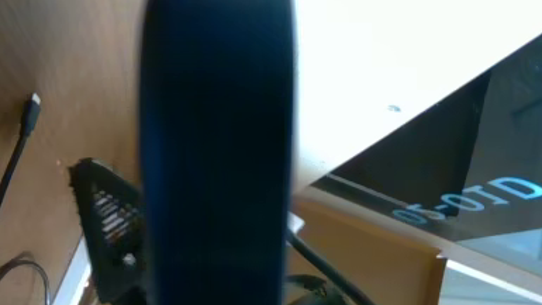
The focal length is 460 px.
The point at [120, 104] and the point at [389, 293]: which is further from the camera? Reply in plain English. -> That would be the point at [389, 293].
Camera distance of the point at [348, 264]? Measure in cm. Reply in plain English. -> It's roughly 112.5 cm from the lens.
Depth of the point at [425, 270] from the viewer? Measure in cm. Reply in plain English. -> I'd estimate 117.0 cm.
i need the depth for the point at [430, 130]
Measure in cm. Reply in plain English. -> Looks like 75.7 cm.
